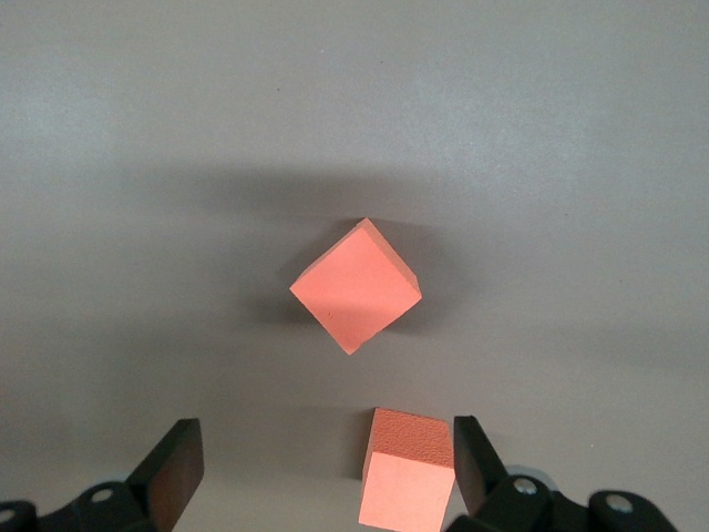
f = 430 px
> For the next grasp on the pink block @ x=360, y=285, shift left or shift right?
Right
> What's the approach distance from the fingertips to the pink block @ x=360, y=285? Give it in millimeters.
109 mm
> up or down, end-effector frame, gripper line to the pink block @ x=360, y=285, how far
Give it in millimeters.
Up 36 mm
